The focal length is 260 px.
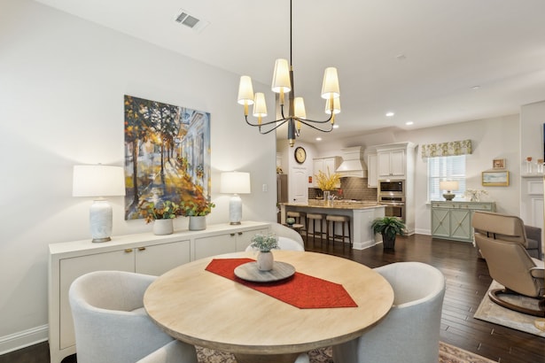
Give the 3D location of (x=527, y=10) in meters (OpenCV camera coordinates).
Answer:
(2.28, -1.53, 2.33)

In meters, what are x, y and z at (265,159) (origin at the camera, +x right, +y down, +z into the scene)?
(-0.10, -0.33, 4.06)

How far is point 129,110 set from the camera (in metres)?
2.76

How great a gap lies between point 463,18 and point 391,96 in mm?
2237

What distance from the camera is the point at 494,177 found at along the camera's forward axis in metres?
5.95

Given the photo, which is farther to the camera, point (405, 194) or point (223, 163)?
point (405, 194)

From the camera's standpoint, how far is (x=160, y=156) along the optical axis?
9.63 feet

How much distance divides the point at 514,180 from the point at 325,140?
494 cm

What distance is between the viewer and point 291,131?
6.89ft

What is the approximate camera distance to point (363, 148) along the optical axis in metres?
8.04

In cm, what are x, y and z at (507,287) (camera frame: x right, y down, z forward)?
(259, 117, 287)

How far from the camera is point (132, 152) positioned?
109 inches

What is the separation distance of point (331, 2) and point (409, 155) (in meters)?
5.77

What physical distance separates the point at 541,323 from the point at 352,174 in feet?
19.6

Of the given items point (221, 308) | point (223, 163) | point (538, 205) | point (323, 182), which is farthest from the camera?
point (323, 182)

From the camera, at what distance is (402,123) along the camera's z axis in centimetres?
662

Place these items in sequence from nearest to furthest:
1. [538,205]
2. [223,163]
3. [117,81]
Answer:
[117,81]
[223,163]
[538,205]

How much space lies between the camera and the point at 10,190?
2173 mm

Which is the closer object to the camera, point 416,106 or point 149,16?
point 149,16

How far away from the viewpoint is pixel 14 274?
2177mm

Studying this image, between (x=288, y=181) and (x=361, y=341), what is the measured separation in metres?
7.10

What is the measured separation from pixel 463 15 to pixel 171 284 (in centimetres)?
328

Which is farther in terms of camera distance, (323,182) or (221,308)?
(323,182)
